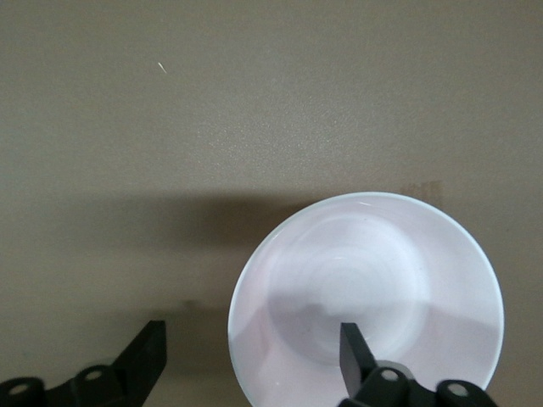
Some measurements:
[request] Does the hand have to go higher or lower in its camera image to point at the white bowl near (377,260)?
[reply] up
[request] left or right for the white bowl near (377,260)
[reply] right
